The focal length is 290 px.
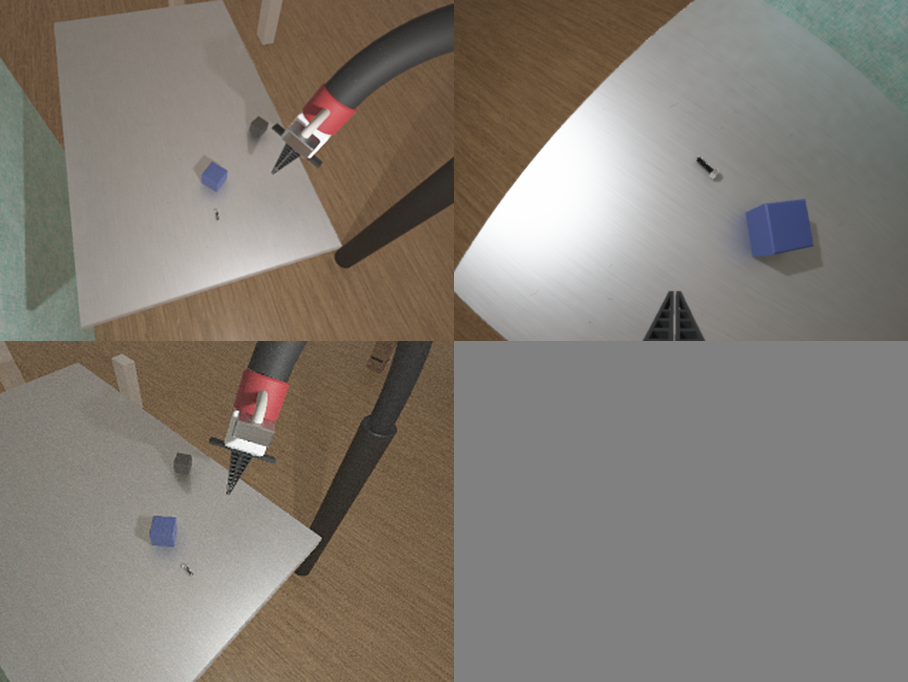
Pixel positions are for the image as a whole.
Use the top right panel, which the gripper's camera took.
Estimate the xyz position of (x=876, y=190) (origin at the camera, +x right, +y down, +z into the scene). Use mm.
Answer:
(247, 23, 310)

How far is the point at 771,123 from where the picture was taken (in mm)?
304

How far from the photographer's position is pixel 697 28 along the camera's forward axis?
331 millimetres

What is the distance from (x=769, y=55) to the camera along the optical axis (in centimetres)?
34.0

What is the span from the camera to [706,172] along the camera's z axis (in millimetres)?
270

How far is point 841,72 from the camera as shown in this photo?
36.5 cm

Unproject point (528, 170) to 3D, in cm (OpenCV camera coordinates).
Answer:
(-13.7, -0.1, 23.7)

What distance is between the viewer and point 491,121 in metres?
1.046

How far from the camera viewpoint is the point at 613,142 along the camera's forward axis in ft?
0.857

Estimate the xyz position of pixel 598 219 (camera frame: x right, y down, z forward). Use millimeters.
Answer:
(-69, 41, 237)

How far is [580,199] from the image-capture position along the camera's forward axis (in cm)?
23.9

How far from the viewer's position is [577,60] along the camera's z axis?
1.219 m
